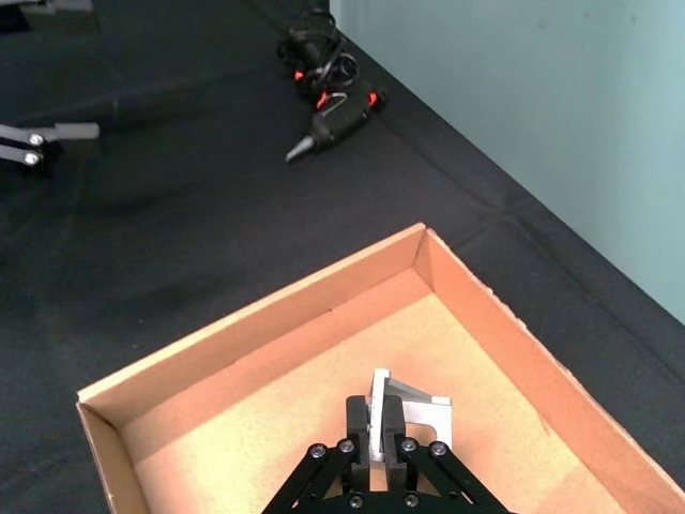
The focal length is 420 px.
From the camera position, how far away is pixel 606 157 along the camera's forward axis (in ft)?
1.787

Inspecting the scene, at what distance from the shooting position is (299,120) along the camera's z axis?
36.7 centimetres

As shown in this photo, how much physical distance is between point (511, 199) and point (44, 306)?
327mm

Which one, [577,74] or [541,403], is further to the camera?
[577,74]

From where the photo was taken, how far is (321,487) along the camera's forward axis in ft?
0.401

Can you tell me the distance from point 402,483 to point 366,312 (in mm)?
131

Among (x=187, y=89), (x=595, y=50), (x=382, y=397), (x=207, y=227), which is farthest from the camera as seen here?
(x=595, y=50)

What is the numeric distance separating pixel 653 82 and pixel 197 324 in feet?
1.769

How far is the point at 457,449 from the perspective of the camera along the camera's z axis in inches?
8.61

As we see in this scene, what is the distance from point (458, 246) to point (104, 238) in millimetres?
241

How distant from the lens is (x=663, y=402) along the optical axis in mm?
244

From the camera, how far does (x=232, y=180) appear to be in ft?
1.042

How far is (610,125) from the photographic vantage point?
0.525 m

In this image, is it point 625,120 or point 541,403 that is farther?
point 625,120

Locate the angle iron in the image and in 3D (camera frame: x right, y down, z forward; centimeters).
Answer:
(422, 411), at (3.0, 5.7, 15.7)

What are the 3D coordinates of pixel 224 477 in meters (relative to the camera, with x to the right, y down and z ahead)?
(-0.056, 0.105, 0.201)

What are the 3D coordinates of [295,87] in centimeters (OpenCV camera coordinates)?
(-4.3, -16.0, 39.4)

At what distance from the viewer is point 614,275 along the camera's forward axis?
0.294 metres
